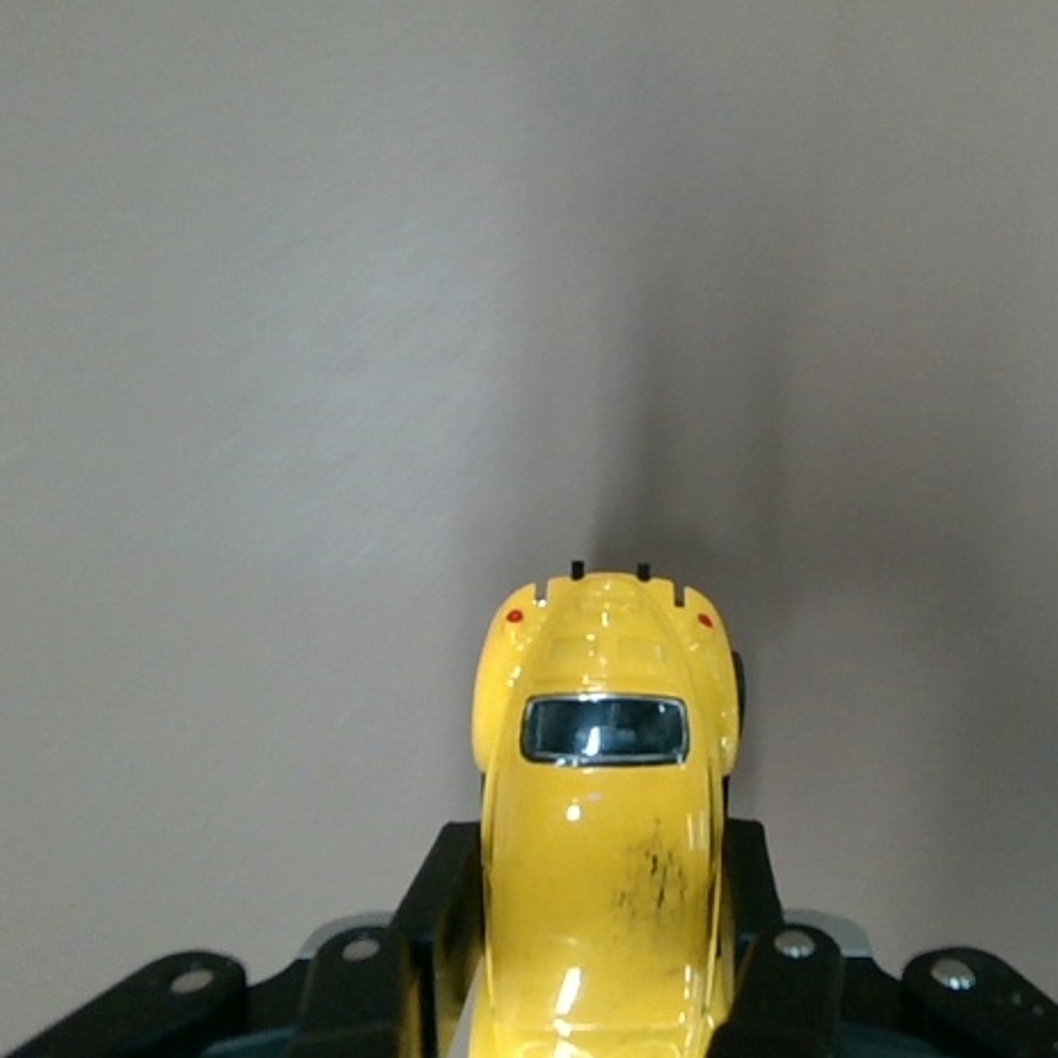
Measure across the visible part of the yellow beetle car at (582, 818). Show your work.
Real span ~ 4.0 cm
Opposite edges: (481, 818), (721, 820)
Span in pixels = sqrt((721 - 481)**2 + (820 - 818)**2) = 240 px
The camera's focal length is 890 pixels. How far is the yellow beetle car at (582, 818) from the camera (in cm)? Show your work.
Depth = focal length * real span / span in pixels = 890 * 4.0 / 240 = 14.8 cm
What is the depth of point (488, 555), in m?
0.247
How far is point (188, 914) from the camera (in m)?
0.255
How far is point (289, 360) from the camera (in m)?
0.234
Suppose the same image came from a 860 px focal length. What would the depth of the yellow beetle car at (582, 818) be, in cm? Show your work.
Depth = focal length * real span / span in pixels = 860 * 4.0 / 240 = 14.3 cm
